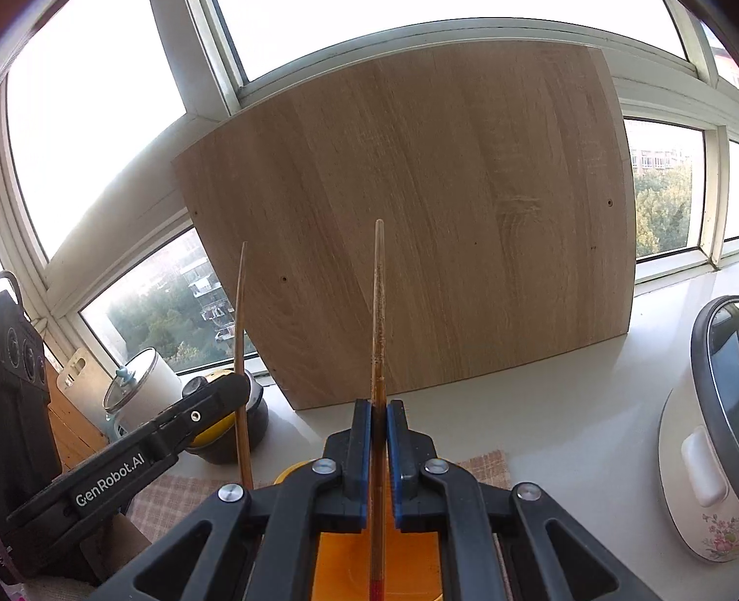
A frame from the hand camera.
Query: Which is at a greater distance from the camera, pixel <150, 508> or the yellow container @ <342, 566>?
(a) pixel <150, 508>
(b) the yellow container @ <342, 566>
Result: (a)
Query: Which is at a greater distance from the camera, pixel <505, 436> or pixel <449, 379>?
(a) pixel <505, 436>
(b) pixel <449, 379>
Result: (b)
Query: Which is at a greater distance from the camera, pixel <327, 116> or pixel <412, 293>?
(a) pixel <412, 293>
(b) pixel <327, 116>
Result: (a)
Query: what is distance between the yellow container @ <342, 566> and pixel <412, 293>
(a) 12 inches
(b) 8 inches
Result: (a)
Query: Pixel <200, 184>: less than 6 inches from camera?
(a) Yes
(b) No
Result: (b)
Query: depth of pixel <296, 167>
(a) 11 inches
(b) 24 inches
(c) 5 inches
(d) 51 inches
Result: (a)
Query: Can you estimate how far pixel <296, 167> is from pixel <505, 436>?
(a) 9 inches
(b) 24 inches
(c) 6 inches
(d) 15 inches
Result: (d)
